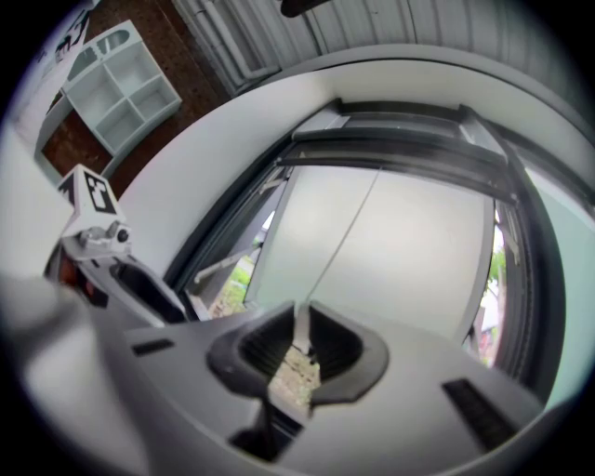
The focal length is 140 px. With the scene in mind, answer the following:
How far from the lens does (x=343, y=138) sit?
1.510ft

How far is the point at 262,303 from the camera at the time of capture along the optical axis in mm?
589

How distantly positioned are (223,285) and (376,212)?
0.727 metres

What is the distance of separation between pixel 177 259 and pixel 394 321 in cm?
72.6

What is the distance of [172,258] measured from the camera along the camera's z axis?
0.369 metres

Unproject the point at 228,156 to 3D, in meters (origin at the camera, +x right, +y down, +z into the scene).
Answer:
(-0.260, -0.280, 0.434)

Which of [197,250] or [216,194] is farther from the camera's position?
[216,194]

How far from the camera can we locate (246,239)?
1.920 ft

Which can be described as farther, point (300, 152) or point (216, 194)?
point (300, 152)

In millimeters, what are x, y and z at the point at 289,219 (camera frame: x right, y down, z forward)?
(-48, -65, 618)

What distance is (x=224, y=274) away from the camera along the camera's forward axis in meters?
0.561

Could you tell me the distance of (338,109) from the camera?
0.863 meters

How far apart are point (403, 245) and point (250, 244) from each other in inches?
23.55

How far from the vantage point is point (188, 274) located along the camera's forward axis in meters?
0.361

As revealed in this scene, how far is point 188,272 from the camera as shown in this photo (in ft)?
1.189

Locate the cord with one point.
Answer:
(348, 231)

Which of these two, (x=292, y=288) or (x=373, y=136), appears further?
(x=292, y=288)

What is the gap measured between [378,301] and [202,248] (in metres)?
0.587
